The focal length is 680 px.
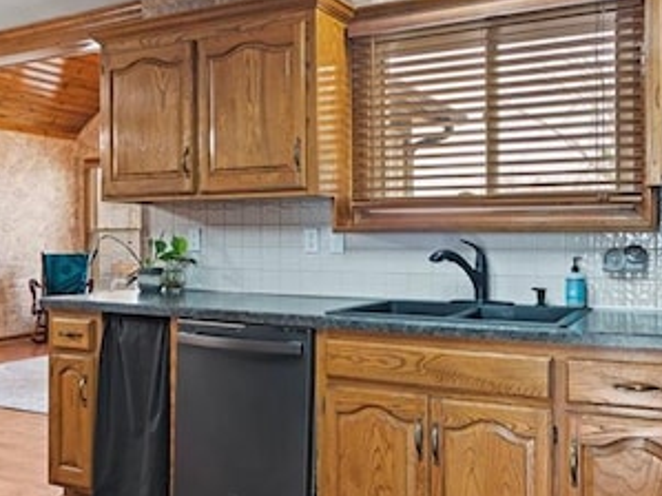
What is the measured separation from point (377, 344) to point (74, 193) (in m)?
7.26

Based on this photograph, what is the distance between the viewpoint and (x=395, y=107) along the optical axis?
9.59 ft

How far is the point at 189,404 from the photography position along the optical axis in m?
2.77

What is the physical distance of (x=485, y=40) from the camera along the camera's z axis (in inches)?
106

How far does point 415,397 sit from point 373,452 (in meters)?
0.27

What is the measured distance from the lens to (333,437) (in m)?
2.44

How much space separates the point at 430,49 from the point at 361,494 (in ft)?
5.82

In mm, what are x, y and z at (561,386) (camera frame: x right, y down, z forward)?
(701, 418, 2008)

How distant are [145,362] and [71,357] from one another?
17.9 inches

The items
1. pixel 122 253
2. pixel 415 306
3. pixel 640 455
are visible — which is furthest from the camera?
pixel 122 253

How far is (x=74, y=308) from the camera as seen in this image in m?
3.14

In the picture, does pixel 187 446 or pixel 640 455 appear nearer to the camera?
pixel 640 455

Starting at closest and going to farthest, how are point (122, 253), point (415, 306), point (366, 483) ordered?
point (366, 483)
point (415, 306)
point (122, 253)

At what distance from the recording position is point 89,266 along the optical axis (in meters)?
7.95

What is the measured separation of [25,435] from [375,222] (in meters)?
2.81

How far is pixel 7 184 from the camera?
802cm

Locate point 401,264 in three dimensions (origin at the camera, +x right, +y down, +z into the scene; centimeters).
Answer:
(32, 7, 297)

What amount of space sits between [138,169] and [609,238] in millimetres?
2135

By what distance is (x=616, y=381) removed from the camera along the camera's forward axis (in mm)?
1929

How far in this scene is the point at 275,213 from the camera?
11.0 ft

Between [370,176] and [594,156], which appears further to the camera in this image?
[370,176]

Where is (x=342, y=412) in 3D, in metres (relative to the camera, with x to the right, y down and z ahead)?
(0.05, 0.58, 2.42)

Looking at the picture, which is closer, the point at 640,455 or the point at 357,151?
the point at 640,455
